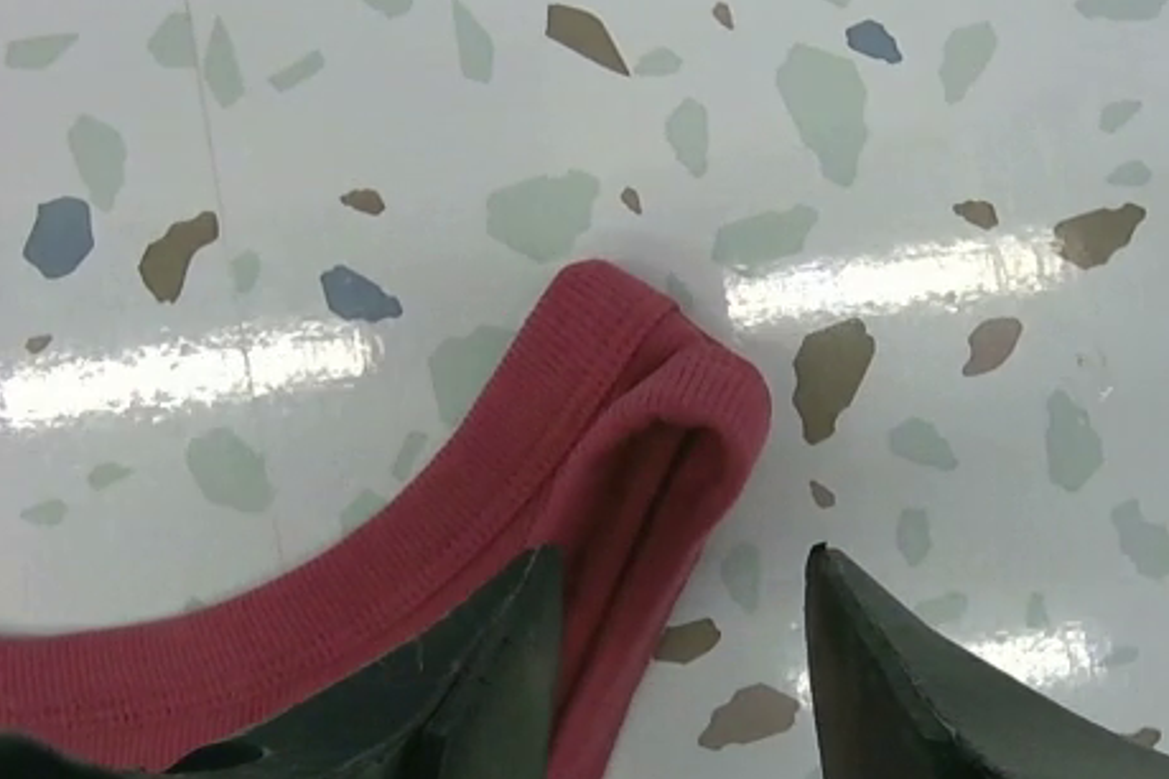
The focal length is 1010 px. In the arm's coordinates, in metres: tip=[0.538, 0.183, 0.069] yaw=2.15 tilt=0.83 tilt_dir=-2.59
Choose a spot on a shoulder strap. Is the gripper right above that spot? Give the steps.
Shoulder strap: pixel (678, 375)
Spot straight below the gripper: (677, 537)
Offset right in the image ~ 0.000 m
Offset up in the image ~ 0.030 m
Image right, in the arm's axes = (cos(yaw), sin(yaw)) = (cos(2.15), sin(2.15)) = (-0.547, 0.837)
Image up, in the arm's axes = (-sin(yaw), cos(yaw)) = (-0.837, -0.547)
Move = offset right * image right + offset up * image up = 0.000 * (-0.547, 0.837) + 0.030 * (-0.837, -0.547) = (-0.025, -0.016) m
New position = tip + move = (0.538, 0.183) + (-0.025, -0.016) = (0.513, 0.167) m
Distance to move = sqrt((-0.025)**2 + (-0.016)**2) = 0.030 m
Lined up (within 0.02 m)? 0.030 >= 0.02, so no
